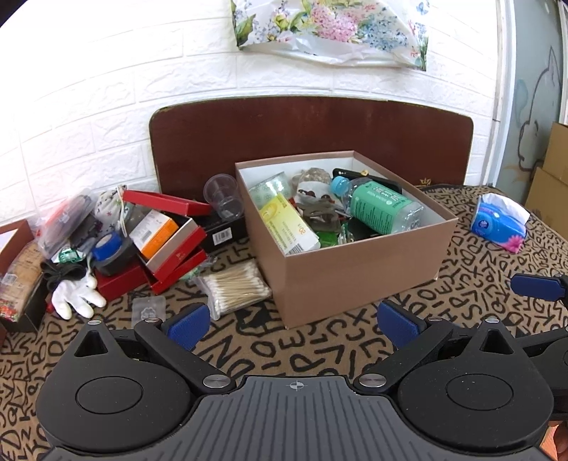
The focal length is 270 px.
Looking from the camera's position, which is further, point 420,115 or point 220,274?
point 420,115

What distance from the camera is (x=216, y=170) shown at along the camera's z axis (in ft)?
1.616

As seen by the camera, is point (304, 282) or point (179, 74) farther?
point (179, 74)

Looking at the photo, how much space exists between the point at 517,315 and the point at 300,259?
375 millimetres

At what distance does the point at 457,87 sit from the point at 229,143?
0.684 meters

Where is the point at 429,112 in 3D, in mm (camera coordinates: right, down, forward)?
(352, -333, 569)

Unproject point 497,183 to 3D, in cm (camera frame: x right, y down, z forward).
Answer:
(85.8, -24.4, 86.3)

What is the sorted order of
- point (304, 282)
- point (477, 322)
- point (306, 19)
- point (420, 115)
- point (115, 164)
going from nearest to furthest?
point (304, 282), point (477, 322), point (306, 19), point (115, 164), point (420, 115)

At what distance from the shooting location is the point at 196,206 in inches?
16.06

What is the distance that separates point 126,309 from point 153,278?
0.068 m

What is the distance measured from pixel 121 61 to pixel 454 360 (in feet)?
1.890

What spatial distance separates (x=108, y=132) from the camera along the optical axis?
0.385 metres

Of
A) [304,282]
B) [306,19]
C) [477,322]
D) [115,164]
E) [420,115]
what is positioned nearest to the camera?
[304,282]

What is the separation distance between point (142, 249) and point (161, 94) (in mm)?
290

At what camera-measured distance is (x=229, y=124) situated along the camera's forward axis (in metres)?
0.454

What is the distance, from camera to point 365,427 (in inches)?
1.73

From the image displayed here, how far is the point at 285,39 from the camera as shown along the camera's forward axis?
14.70 inches

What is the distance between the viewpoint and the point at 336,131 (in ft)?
1.735

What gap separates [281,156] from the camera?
20.54 inches

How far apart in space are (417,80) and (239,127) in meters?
0.479

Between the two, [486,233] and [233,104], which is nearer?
[233,104]

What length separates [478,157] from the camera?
775 millimetres

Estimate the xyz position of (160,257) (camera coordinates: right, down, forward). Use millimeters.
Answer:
(-186, 24, 338)
